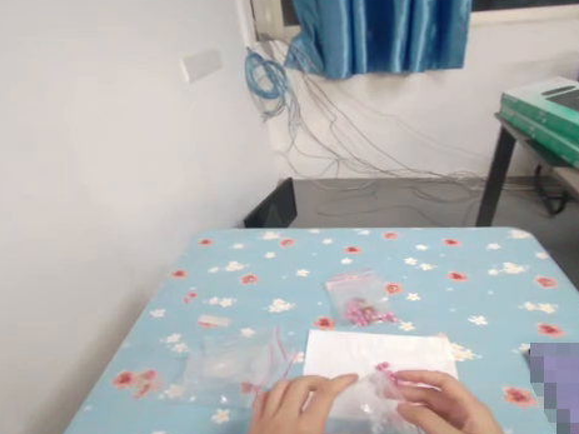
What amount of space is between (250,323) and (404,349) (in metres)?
0.198

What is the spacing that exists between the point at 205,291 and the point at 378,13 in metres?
1.711

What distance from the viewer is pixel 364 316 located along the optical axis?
1.675ft

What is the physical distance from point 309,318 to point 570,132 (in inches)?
29.70

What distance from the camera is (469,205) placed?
1954mm

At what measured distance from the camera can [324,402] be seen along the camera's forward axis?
1.011 feet

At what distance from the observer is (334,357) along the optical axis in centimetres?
47.1

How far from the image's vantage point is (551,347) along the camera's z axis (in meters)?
0.444

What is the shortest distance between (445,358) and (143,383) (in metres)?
0.348

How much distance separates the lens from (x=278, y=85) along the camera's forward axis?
75.38 inches

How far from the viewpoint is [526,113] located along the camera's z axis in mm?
990

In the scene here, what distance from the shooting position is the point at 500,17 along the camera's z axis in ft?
6.512

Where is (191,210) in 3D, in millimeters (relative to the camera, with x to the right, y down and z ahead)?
(-293, -24, 1207)

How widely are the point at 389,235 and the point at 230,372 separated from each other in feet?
1.284

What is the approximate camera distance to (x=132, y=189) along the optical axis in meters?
0.889

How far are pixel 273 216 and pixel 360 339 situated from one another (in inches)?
41.07

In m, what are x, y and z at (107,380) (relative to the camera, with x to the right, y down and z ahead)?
(-0.215, 0.259, 0.483)

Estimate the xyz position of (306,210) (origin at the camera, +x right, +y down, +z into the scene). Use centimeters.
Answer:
(9.1, -4.3, 210.6)
